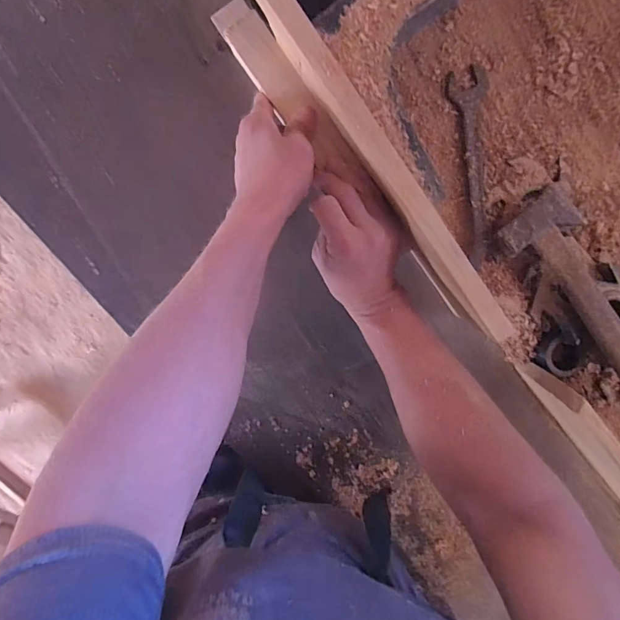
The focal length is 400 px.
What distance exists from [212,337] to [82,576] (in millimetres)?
135

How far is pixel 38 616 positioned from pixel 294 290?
1.104ft

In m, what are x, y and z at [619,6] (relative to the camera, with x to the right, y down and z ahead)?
(0.337, -0.331, 0.379)

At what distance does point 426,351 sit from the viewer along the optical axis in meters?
0.369

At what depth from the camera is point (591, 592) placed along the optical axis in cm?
25.8

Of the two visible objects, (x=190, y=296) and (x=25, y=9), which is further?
(x=25, y=9)

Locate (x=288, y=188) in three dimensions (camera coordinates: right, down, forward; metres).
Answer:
(-0.018, -0.106, 0.337)

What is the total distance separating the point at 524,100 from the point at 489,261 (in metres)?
0.184

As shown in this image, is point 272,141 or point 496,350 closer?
point 272,141

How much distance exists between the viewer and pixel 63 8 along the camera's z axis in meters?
0.412

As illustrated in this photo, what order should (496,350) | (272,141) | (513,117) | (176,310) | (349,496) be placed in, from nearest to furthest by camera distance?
(176,310)
(272,141)
(513,117)
(496,350)
(349,496)

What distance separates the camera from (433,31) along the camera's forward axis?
397 millimetres

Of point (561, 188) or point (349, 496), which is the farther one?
point (349, 496)

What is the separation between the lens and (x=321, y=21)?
301mm

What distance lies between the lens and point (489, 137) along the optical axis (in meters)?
0.417

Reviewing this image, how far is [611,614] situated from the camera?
24.8 cm

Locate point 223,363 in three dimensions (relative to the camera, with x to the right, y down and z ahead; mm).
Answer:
(-58, 35, 282)

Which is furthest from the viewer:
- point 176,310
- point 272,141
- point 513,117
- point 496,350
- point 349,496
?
point 349,496

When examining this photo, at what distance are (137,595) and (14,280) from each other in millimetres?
1382

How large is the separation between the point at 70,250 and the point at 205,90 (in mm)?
235

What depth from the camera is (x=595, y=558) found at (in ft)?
0.897

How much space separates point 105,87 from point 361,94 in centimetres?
29.5

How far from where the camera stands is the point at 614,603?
0.253 m
